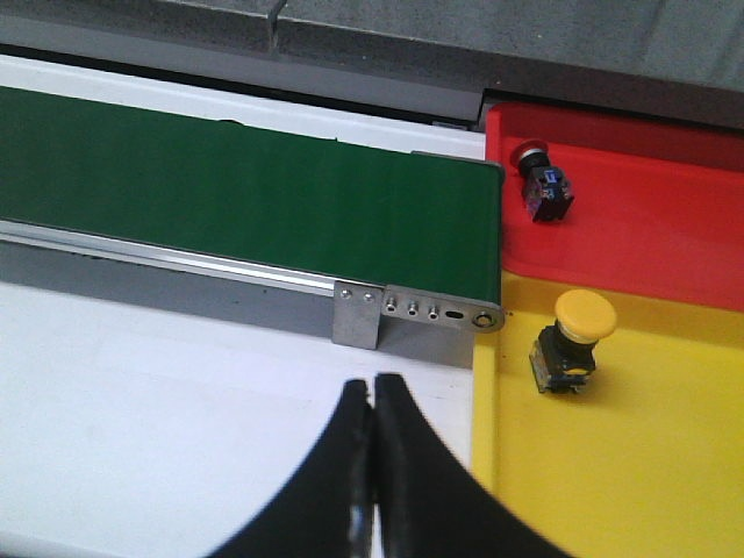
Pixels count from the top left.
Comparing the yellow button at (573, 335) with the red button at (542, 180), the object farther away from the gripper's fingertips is the red button.
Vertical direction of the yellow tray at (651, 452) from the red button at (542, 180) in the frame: down
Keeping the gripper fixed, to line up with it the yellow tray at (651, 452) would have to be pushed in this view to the left.
